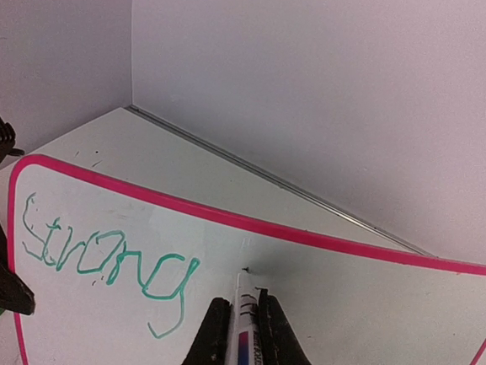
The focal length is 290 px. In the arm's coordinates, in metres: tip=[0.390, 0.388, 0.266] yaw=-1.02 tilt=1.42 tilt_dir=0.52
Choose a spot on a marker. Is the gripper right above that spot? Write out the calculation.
Marker: pixel (243, 351)
Spot straight below the gripper: (249, 308)
Gap right in the image ≈ -0.005 m
Gap up in the image ≈ -0.024 m
Image right, in the arm's axes = (cos(yaw), sin(yaw)) = (cos(-1.02), sin(-1.02)) = (0.523, -0.852)
Image up, in the arm's axes = (-sin(yaw), cos(yaw)) = (0.852, 0.523)
Move = gap right * image right + gap up * image up = -0.005 * (0.523, -0.852) + (-0.024) * (0.852, 0.523) = (-0.023, -0.008) m
New position = tip + move = (0.390, 0.388) + (-0.023, -0.008) = (0.367, 0.380) m
Length of the move = sqrt((-0.023)^2 + (-0.008)^2) = 0.024 m
Lined up (within 0.02 m)? 0.024 >= 0.02, so no
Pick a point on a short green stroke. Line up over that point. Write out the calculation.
Short green stroke: pixel (43, 255)
Spot straight below the gripper: (249, 308)
Gap right in the image ≈ -0.127 m
Gap up in the image ≈ 0.045 m
Image right, in the arm's axes = (cos(yaw), sin(yaw)) = (cos(-1.02), sin(-1.02)) = (0.523, -0.852)
Image up, in the arm's axes = (-sin(yaw), cos(yaw)) = (0.852, 0.523)
Move = gap right * image right + gap up * image up = -0.127 * (0.523, -0.852) + 0.045 * (0.852, 0.523) = (-0.028, 0.132) m
New position = tip + move = (0.390, 0.388) + (-0.028, 0.132) = (0.362, 0.520) m
Length of the move = sqrt((-0.028)^2 + 0.132^2) = 0.135 m
Already lined up (within 0.02 m)? 0.135 >= 0.02, so no
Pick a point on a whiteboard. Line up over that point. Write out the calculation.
Whiteboard: pixel (124, 299)
Spot straight below the gripper: (249, 308)
Gap right in the image ≈ -0.065 m
Gap up in the image ≈ 0.030 m
Image right, in the arm's axes = (cos(yaw), sin(yaw)) = (cos(-1.02), sin(-1.02)) = (0.523, -0.852)
Image up, in the arm's axes = (-sin(yaw), cos(yaw)) = (0.852, 0.523)
Move = gap right * image right + gap up * image up = -0.065 * (0.523, -0.852) + 0.030 * (0.852, 0.523) = (-0.008, 0.071) m
New position = tip + move = (0.390, 0.388) + (-0.008, 0.071) = (0.382, 0.459) m
Length of the move = sqrt((-0.008)^2 + 0.071^2) = 0.071 m
Already lined up (within 0.02 m)? 0.071 >= 0.02, so no
